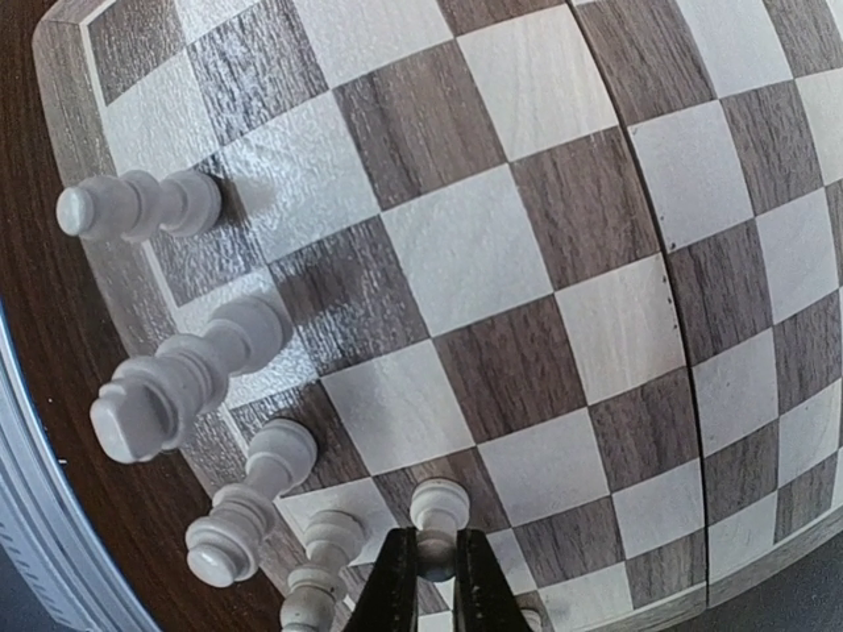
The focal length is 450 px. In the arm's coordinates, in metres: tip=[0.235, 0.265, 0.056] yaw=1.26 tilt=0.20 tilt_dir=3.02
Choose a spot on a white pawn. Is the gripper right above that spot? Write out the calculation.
White pawn: pixel (439, 506)
Where the gripper would land: (437, 512)
Error right in the picture: about 0.000 m
Error up in the picture: about 0.002 m
Picture right, in the arm's axes = (cos(yaw), sin(yaw)) = (cos(1.26), sin(1.26)) = (0.306, 0.952)
Picture up, in the arm's axes = (-sin(yaw), cos(yaw)) = (-0.952, 0.306)
Move = error right * picture right + error up * picture up = 0.000 * (0.306, 0.952) + 0.002 * (-0.952, 0.306) = (-0.002, 0.001) m
Target = tip + move = (0.235, 0.265) + (-0.002, 0.001) = (0.233, 0.266) m
Length of the move = sqrt((-0.002)^2 + 0.001^2) = 0.002 m
Lined up (within 0.02 m)? 0.002 < 0.02, so yes
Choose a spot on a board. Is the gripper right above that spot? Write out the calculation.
Board: pixel (527, 262)
Where the gripper would land: (437, 512)
Error right in the picture: about 0.021 m
Error up in the picture: about 0.062 m
Picture right, in the arm's axes = (cos(yaw), sin(yaw)) = (cos(1.26), sin(1.26)) = (0.306, 0.952)
Picture up, in the arm's axes = (-sin(yaw), cos(yaw)) = (-0.952, 0.306)
Move = error right * picture right + error up * picture up = 0.021 * (0.306, 0.952) + 0.062 * (-0.952, 0.306) = (-0.053, 0.039) m
Target = tip + move = (0.235, 0.265) + (-0.053, 0.039) = (0.182, 0.304) m
Length of the move = sqrt((-0.053)^2 + 0.039^2) = 0.066 m
Lined up (within 0.02 m)? 0.066 >= 0.02, so no
